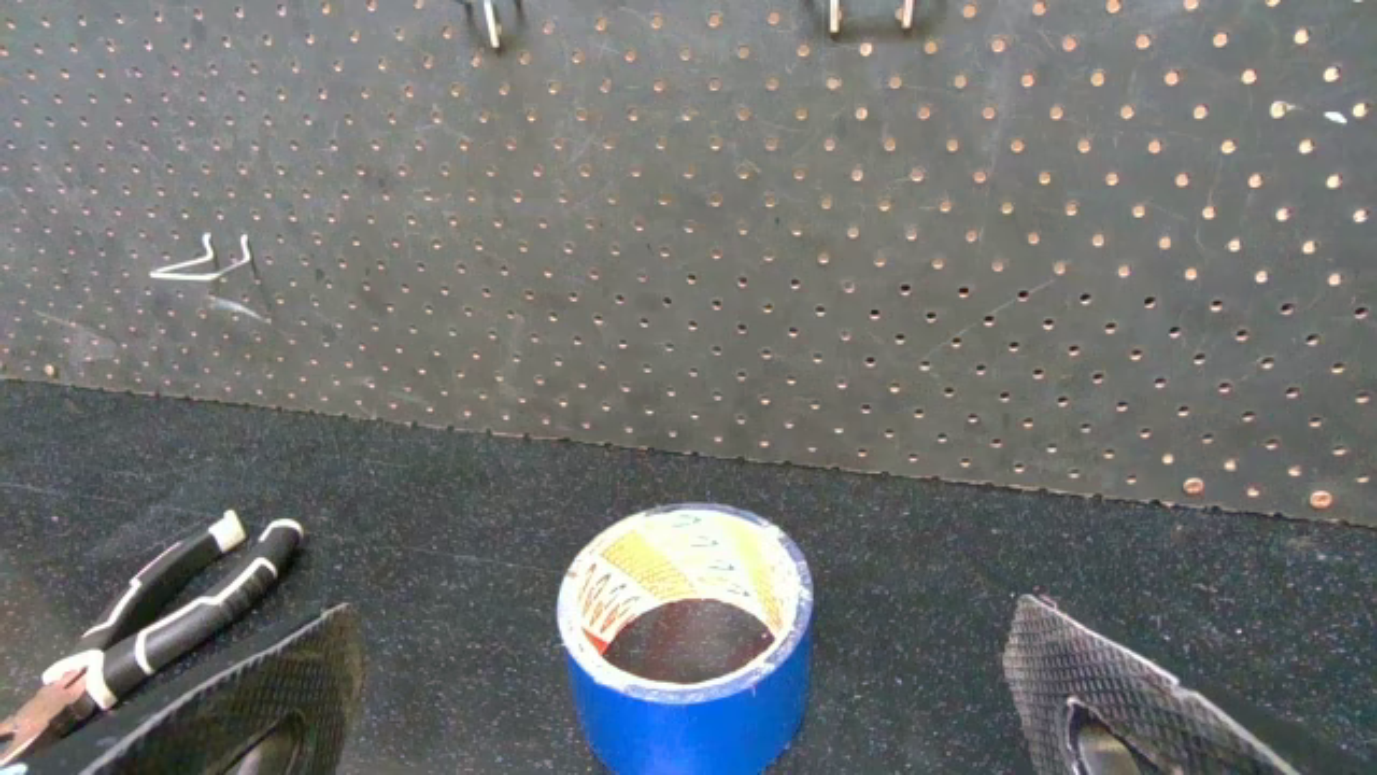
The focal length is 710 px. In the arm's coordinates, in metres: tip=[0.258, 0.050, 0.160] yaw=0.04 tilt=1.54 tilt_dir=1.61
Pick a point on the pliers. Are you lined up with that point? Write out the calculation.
Pliers: pixel (132, 644)
Where the gripper would land if lowered vertically: below the picture
Error right in the picture ≈ -0.232 m
Error up in the picture ≈ 0.120 m
Picture right, in the arm's axes = (cos(yaw), sin(yaw)) = (cos(0.04), sin(0.04)) = (0.999, 0.040)
Picture up, in the arm's axes = (-sin(yaw), cos(yaw)) = (-0.040, 0.999)
Move = error right · picture right + error up · picture up = -0.232 · (0.999, 0.040) + 0.120 · (-0.040, 0.999) = (-0.237, 0.111) m
Target = tip + move = (0.258, 0.050) + (-0.237, 0.111) = (0.021, 0.161) m
Length of the move = √((-0.237)² + 0.111²) = 0.262 m
Lined up (within 0.02 m)? 0.262 ≥ 0.02, so no
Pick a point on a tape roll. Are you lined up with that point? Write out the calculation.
Tape roll: pixel (691, 550)
Where the gripper would land if lowered vertically: below the picture
Error right in the picture ≈ -0.005 m
Error up in the picture ≈ 0.148 m
Picture right, in the arm's axes = (cos(yaw), sin(yaw)) = (cos(0.04), sin(0.04)) = (0.999, 0.040)
Picture up, in the arm's axes = (-sin(yaw), cos(yaw)) = (-0.040, 0.999)
Move = error right · picture right + error up · picture up = -0.005 · (0.999, 0.040) + 0.148 · (-0.040, 0.999) = (-0.011, 0.148) m
Target = tip + move = (0.258, 0.050) + (-0.011, 0.148) = (0.247, 0.198) m
Length of the move = √((-0.011)² + 0.148²) = 0.148 m
Lined up (within 0.02 m)? 0.148 ≥ 0.02, so no
